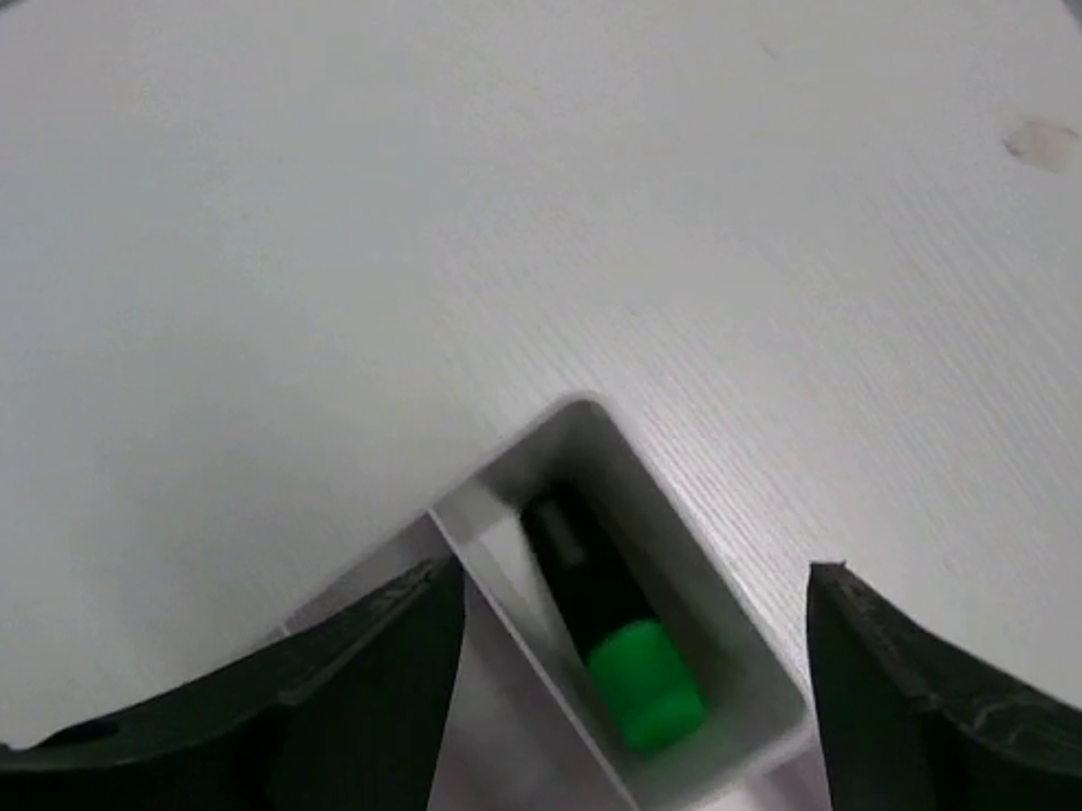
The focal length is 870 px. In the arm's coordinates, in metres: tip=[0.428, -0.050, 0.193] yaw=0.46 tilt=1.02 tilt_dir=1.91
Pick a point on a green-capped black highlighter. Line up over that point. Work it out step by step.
Green-capped black highlighter: pixel (642, 677)
Going straight down, the gripper lands at: (569, 584)
Offset right in the image ≈ 0.021 m
Offset up in the image ≈ -0.028 m
Image right, in the arm's axes = (cos(yaw), sin(yaw)) = (cos(0.46), sin(0.46)) = (0.896, 0.444)
Image up, in the arm's axes = (-sin(yaw), cos(yaw)) = (-0.444, 0.896)
Move = offset right × image right + offset up × image up = 0.021 × (0.896, 0.444) + (-0.028) × (-0.444, 0.896) = (0.031, -0.016) m
Target = tip + move = (0.428, -0.050) + (0.031, -0.016) = (0.459, -0.066) m
Length of the move = √(0.031² + (-0.016)²) = 0.035 m
Lined up before moving (within 0.02 m)? 0.035 ≥ 0.02, so no
